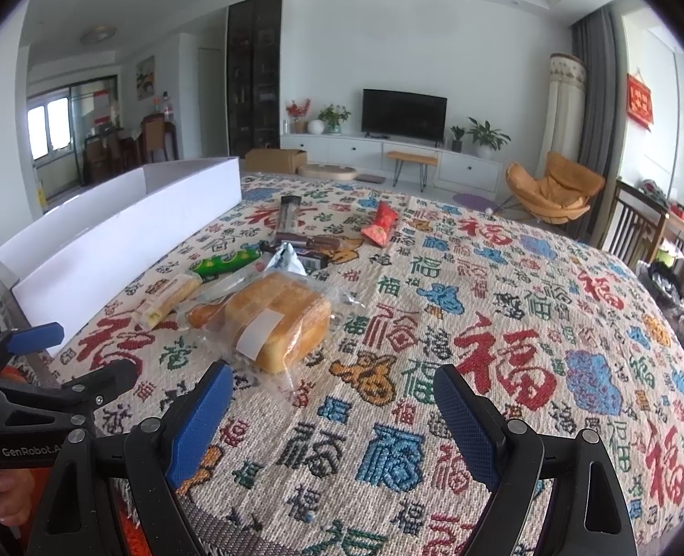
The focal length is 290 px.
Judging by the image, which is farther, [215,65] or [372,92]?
[215,65]

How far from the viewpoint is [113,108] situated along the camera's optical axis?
3304mm

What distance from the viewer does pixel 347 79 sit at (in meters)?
2.53

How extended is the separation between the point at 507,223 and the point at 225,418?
65.9 centimetres

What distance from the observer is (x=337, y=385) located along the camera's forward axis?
220 mm

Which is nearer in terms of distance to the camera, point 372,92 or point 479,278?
point 479,278

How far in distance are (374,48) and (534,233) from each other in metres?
2.85

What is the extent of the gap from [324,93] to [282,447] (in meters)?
3.30

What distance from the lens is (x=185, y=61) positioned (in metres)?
2.90

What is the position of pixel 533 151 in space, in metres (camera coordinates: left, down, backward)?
(-1.932, -1.276, -2.218)

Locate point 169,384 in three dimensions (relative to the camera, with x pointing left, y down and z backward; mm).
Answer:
(149, 91, -205)

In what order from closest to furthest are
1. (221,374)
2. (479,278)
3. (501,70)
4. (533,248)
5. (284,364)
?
(221,374) → (284,364) → (479,278) → (533,248) → (501,70)

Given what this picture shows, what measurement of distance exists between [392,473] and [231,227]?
1.453 ft

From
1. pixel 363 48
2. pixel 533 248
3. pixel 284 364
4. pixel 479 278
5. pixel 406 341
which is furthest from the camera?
pixel 363 48

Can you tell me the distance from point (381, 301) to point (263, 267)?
0.483 ft

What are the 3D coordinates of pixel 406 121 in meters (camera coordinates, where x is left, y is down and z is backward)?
(-0.667, -1.585, -2.562)

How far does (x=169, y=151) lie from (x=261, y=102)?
1785 millimetres

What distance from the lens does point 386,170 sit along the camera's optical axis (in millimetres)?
2739

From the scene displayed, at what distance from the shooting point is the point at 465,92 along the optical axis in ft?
7.27

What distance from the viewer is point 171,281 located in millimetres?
302

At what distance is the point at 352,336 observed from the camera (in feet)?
0.89

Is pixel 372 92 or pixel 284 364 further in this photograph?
pixel 372 92

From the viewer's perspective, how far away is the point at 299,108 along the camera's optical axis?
111.53 inches
